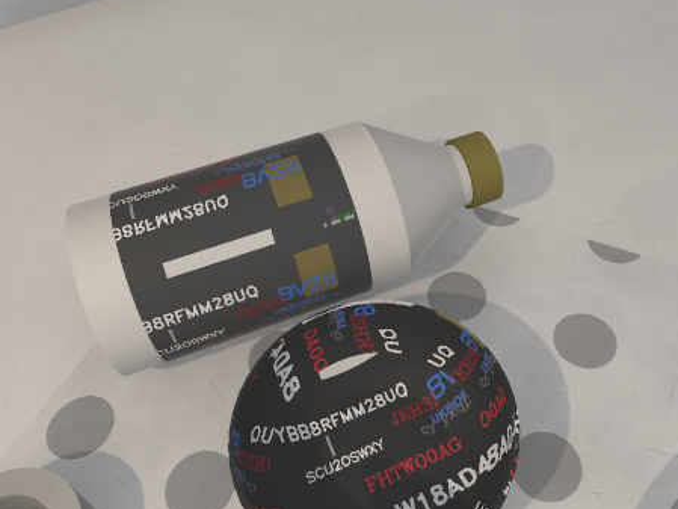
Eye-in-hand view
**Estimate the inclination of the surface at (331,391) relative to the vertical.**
53 deg

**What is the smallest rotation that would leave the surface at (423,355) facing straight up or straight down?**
52 deg

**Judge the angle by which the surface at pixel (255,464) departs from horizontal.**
60 deg

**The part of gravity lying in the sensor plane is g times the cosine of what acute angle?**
52 deg

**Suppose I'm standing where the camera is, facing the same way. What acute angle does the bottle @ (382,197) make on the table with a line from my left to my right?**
19 deg

